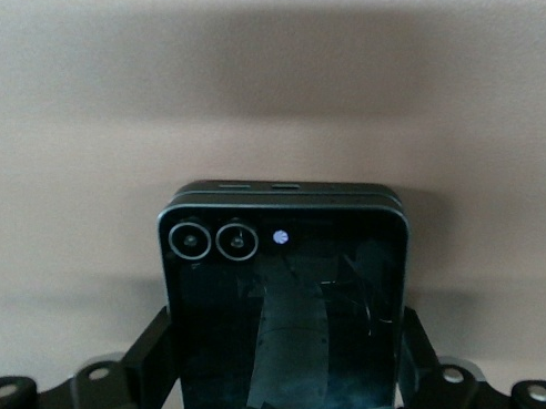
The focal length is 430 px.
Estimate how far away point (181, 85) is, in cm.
12.1
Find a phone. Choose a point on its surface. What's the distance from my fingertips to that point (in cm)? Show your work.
Where the fingertips would meet: pixel (289, 323), depth ≈ 16.4 cm
Phone: pixel (284, 272), depth ≈ 12.5 cm
Forward = object depth - fingertip depth = 12.5 - 16.4 = -3.9 cm
Right of the fingertips ≈ 0.1 cm
Down from the fingertips ≈ -3.0 cm
Straight-line distance = √(forward² + right² + down²) = √((-3.9)² + 0.1² + (-3.0)²) = 4.9 cm
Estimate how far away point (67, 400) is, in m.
0.10
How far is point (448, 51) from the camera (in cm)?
11.3
